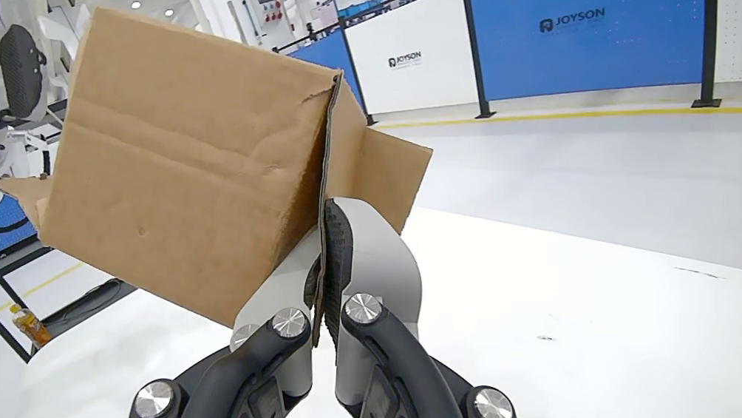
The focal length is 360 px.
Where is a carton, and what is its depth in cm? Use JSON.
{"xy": [205, 152], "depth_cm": 11.2}
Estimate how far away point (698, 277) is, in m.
0.278
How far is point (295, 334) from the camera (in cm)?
8.3
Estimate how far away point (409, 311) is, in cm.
9.5
